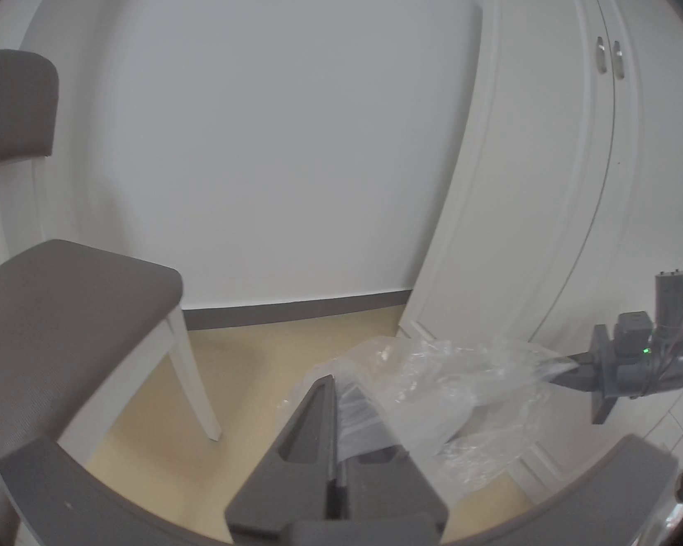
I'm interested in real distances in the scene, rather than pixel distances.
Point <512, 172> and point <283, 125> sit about 604 millimetres from each other.
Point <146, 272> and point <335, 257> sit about 626 millimetres from each other.
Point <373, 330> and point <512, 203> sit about 675 millimetres from each other.
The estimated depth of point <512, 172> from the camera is 413 millimetres.
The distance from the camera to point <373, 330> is 885 millimetres.
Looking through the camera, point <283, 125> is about 495 millimetres away.
